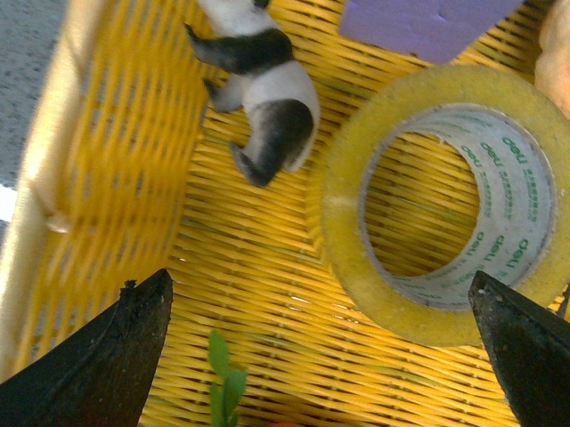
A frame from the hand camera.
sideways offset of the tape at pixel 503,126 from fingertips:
7.7 cm right
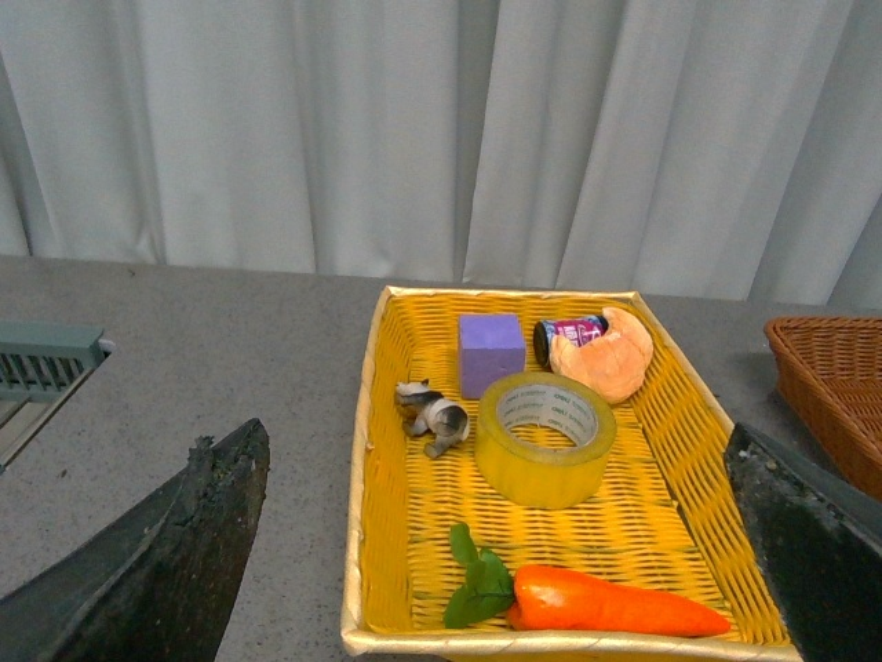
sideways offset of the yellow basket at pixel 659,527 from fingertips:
15.6 cm right
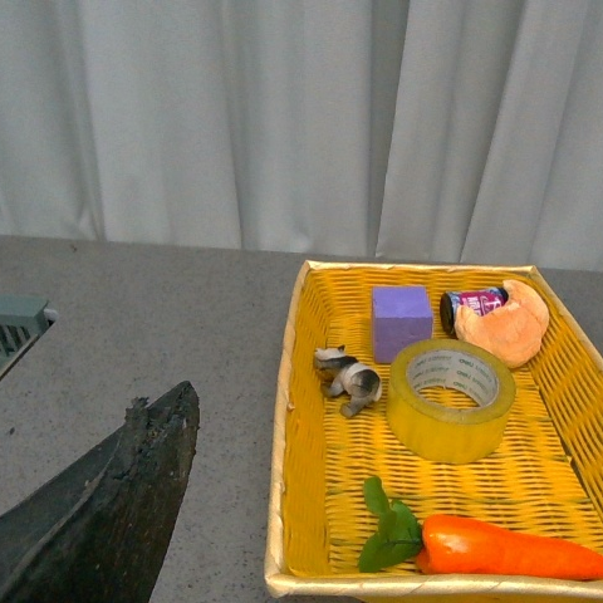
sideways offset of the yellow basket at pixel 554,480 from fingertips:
15.6 cm right
